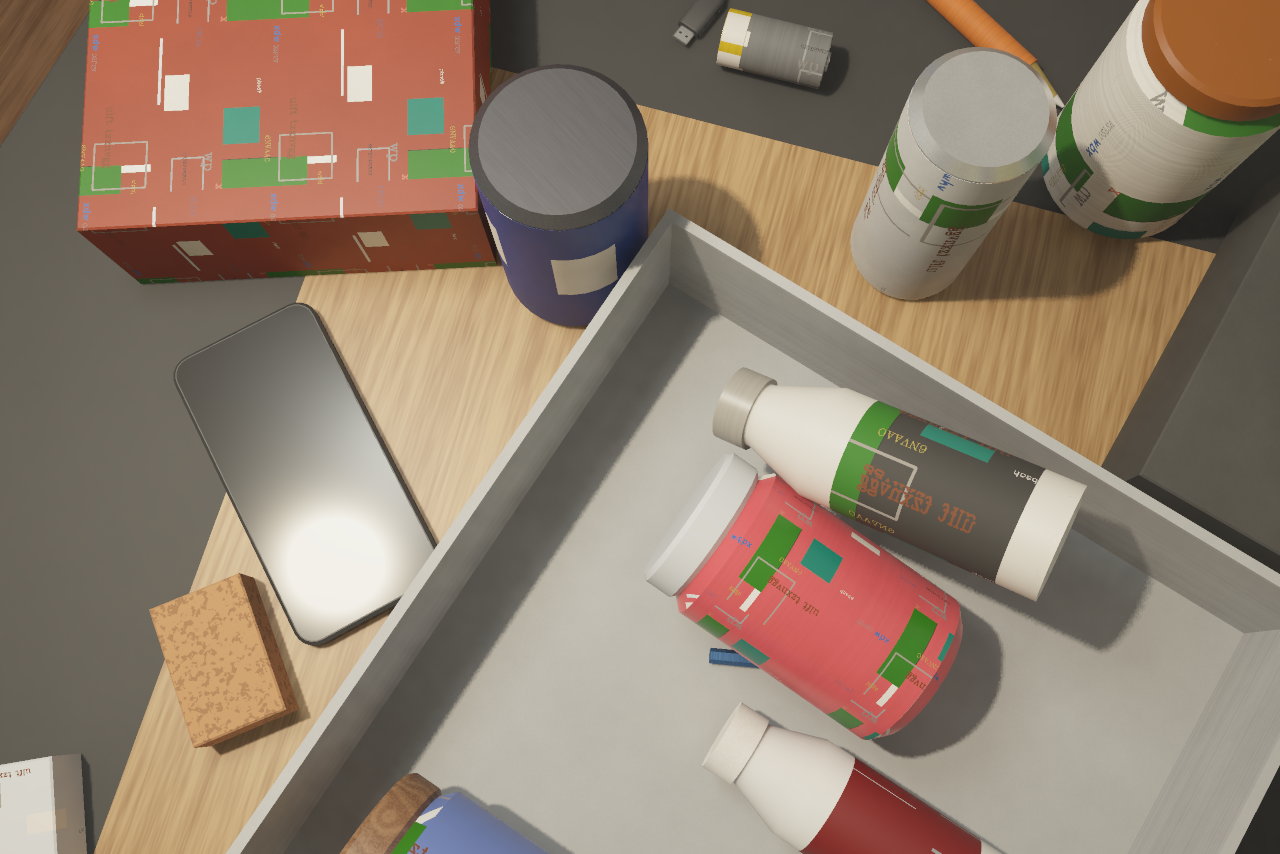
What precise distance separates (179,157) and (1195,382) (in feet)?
1.382

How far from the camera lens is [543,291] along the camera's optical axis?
503 millimetres

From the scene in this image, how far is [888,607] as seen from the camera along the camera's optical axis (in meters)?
0.445

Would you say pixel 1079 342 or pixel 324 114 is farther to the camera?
pixel 1079 342

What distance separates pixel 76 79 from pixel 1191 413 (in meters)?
0.525

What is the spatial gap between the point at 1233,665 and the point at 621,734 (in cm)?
25.9

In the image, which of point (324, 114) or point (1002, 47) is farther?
point (1002, 47)

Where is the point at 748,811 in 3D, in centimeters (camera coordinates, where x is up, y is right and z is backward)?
(-15.9, 4.5, -49.7)

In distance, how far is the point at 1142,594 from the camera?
516 millimetres

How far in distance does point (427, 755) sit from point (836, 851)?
0.564 feet

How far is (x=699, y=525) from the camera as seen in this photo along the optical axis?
44.3 centimetres

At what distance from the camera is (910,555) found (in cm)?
52.1

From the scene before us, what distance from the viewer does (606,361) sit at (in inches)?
20.50

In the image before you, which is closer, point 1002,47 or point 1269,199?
point 1269,199

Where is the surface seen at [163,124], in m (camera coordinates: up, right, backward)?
(0.126, -0.199, -0.500)

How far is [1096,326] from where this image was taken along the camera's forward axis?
54.6 centimetres

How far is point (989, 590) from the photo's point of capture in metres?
0.517
